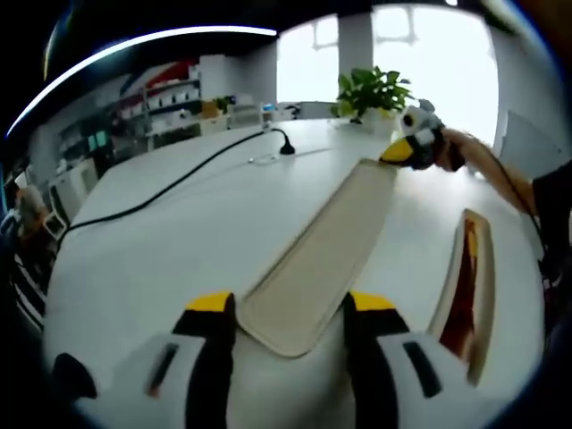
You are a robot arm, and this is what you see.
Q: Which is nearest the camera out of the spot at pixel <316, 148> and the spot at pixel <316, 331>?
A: The spot at pixel <316, 331>
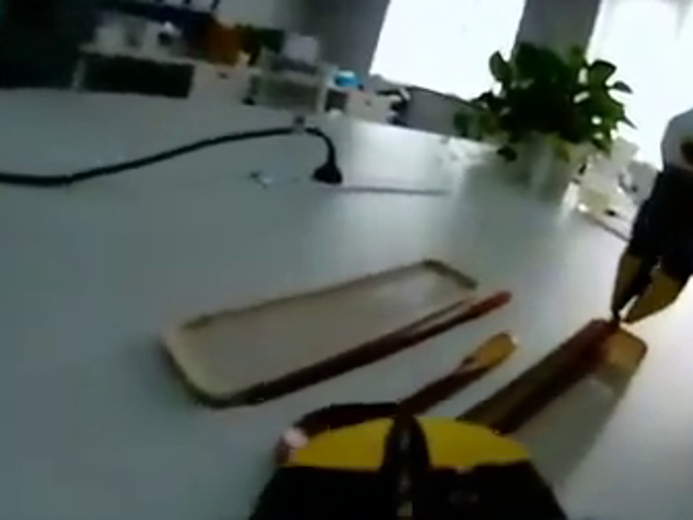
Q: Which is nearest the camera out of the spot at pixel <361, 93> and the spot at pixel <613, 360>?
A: The spot at pixel <613, 360>
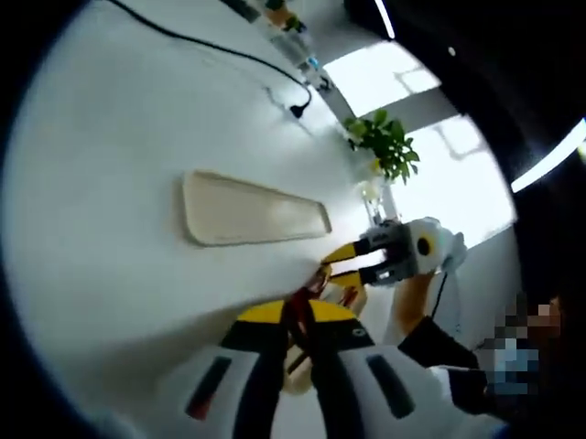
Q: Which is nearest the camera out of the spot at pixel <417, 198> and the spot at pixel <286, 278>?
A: The spot at pixel <286, 278>
